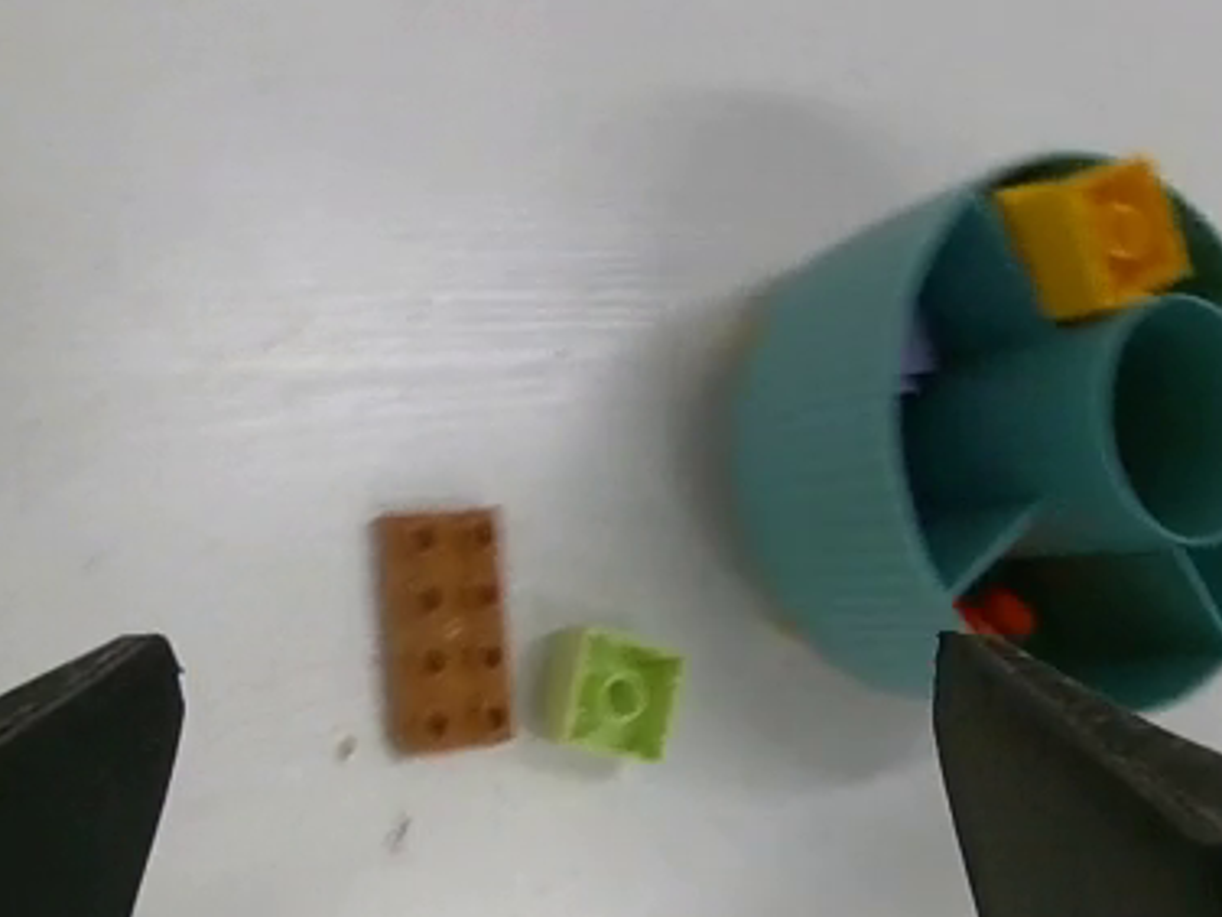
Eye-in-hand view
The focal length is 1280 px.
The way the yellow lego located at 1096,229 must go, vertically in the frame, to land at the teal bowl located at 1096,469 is down.
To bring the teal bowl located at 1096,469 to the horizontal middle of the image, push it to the left.
